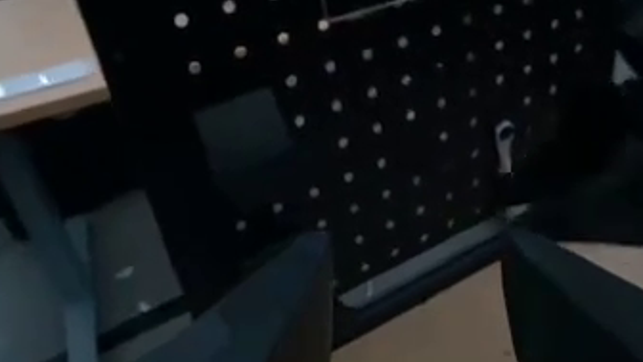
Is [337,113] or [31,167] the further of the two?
[31,167]

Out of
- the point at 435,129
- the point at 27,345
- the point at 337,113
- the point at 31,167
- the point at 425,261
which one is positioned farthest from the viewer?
the point at 27,345

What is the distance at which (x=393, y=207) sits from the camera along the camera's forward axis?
54.3 centimetres

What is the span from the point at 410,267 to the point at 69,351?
4.198 ft

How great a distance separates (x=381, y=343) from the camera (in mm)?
558

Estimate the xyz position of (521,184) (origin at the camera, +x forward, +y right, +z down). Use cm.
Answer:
(34.8, 11.5, 0.2)

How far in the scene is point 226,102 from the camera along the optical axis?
41.5 centimetres

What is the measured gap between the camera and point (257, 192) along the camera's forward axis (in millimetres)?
469

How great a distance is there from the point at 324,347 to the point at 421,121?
43.2 centimetres

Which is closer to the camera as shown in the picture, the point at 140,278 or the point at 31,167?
the point at 31,167

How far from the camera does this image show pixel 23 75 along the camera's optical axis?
47.32 inches

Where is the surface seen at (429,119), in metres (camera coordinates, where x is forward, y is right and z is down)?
(0.518, 0.092, -0.052)

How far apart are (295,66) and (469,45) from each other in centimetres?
15.8

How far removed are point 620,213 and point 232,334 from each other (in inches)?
10.61

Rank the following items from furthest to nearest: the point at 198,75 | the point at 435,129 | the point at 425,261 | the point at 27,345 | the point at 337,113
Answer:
the point at 27,345
the point at 425,261
the point at 435,129
the point at 337,113
the point at 198,75

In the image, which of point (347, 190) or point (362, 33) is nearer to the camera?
point (362, 33)

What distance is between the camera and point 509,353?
0.53 m

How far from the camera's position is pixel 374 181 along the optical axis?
519 millimetres

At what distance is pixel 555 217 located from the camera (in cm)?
30.3

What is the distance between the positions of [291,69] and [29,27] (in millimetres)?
1210

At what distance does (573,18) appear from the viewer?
1.786 feet

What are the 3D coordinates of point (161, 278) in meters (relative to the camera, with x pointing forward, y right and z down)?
(1.854, -0.463, 0.284)

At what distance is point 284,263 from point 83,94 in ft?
3.61
